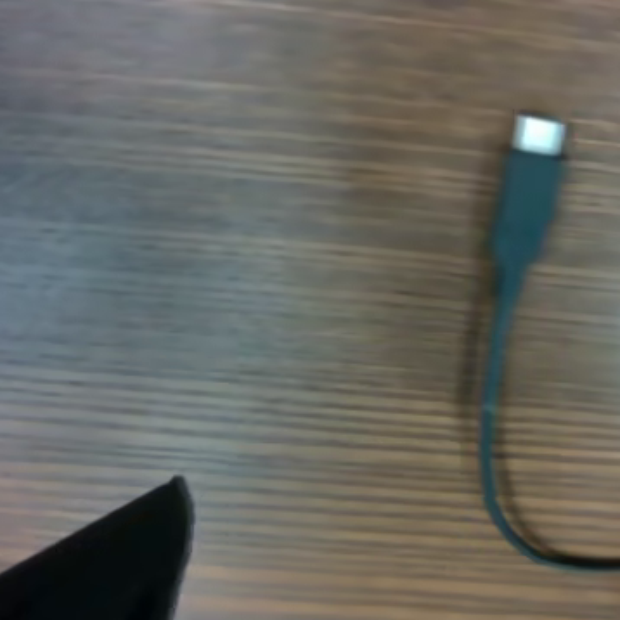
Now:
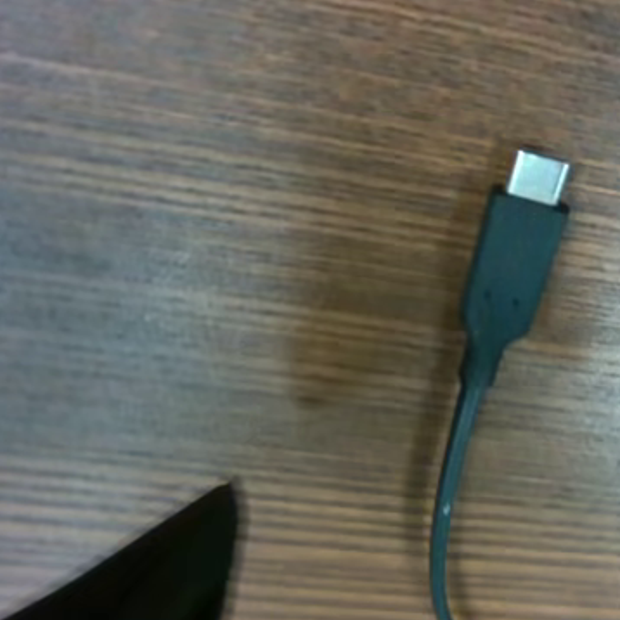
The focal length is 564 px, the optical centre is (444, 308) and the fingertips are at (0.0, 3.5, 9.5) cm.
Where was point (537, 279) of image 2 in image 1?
[544, 214]
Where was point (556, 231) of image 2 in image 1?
[557, 175]
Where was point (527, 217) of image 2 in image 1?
[533, 166]
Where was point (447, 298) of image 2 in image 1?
[479, 234]
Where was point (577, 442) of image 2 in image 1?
[596, 351]
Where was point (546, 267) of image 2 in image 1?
[551, 204]
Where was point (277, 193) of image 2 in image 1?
[345, 161]
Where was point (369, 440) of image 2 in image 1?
[426, 354]
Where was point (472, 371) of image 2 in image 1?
[502, 293]
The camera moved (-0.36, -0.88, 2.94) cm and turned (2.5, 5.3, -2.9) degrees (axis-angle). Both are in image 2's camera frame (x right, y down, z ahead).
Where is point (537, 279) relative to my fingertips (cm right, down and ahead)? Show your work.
Same point in image 1: (544, 214)
Lens distortion: small
With the camera's turn undone = (544, 214) rotated by (-2.5, -5.3, 2.9) degrees = (494, 244)
Shift in x = 494 − 537 = -43 px
Pixels from centre = 494 − 444 = 50 px
Depth = (focal length × move right − pixels from centre × move ahead) ÷ shift = (564 × (-0.36) − 50 × 2.94) ÷ (-43) = (-203.04 − 147) ÷ (-43) = -350.04 ÷ (-43) = 8.1 cm
Right of the camera = (x − centre x) × depth ÷ focal length = (537 − 444) × 8.1 ÷ 564 = 1.3 cm
Down from the camera = (y − centre y) × depth ÷ focal length = (279 − 308) × 8.1 ÷ 564 = -0.4 cm
From the fingertips = (right, down, depth) − fingertips = (1.3, -0.4, 8.1) − (0.0, 3.5, 9.5) = (1.3, -3.9, -1.4) cm
Is that point where the fingertips would close? no
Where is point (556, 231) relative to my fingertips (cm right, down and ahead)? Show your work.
Same point in image 1: (557, 175)
Lens distortion: small
With the camera's turn undone = (557, 175) rotated by (-2.5, -5.3, 2.9) degrees = (509, 207)
Shift in x = 509 − 556 = -47 px
Pixels from centre = 509 − 444 = 65 px
Depth = (focal length × move right − pixels from centre × move ahead) ÷ shift = (564 × (-0.36) − 65 × 2.94) ÷ (-47) = (-203.04 − 191.1) ÷ (-47) = -394.14 ÷ (-47) = 8.4 cm
Right of the camera = (x − centre x) × depth ÷ focal length = (556 − 444) × 8.4 ÷ 564 = 1.7 cm
Down from the camera = (y − centre y) × depth ÷ focal length = (231 − 308) × 8.4 ÷ 564 = -1.1 cm
From the fingertips = (right, down, depth) − fingertips = (1.7, -1.1, 8.4) − (0.0, 3.5, 9.5) = (1.7, -4.6, -1.1) cm
Is that point where the fingertips would close? no
